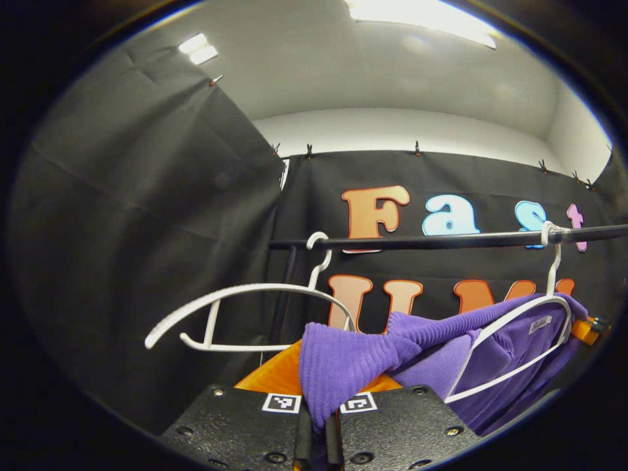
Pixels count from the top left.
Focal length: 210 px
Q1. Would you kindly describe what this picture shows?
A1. A gripper holds part of a purple garment that is partly on a white hanger, with another hanger on a dark rail and colourful letters on a black backdrop behind.

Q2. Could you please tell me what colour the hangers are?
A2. White

Q3. Need depth of point (210,356) from the camera.
A3. Measured from the camera, point (210,356) is 51.7 centimeters away.

Q4. What distance separates point (241,312) from the camera?
A4. Point (241,312) sits 69.5 centimeters from the camera.

Q5. What distance is the black rail near (457,241) from the camera at?
A5. The black rail near (457,241) sits 19.3 centimeters from the camera.

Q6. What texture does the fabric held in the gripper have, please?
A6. Ribbed, like corduroy

